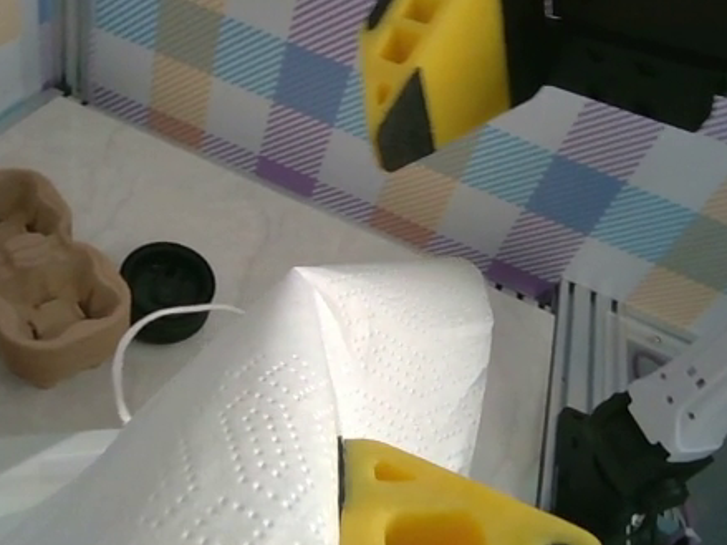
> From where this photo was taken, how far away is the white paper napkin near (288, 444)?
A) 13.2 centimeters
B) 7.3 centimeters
B
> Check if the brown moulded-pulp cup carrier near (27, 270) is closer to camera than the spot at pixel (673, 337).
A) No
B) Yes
B
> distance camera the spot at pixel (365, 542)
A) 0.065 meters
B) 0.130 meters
A
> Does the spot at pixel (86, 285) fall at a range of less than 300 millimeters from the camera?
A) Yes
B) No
B
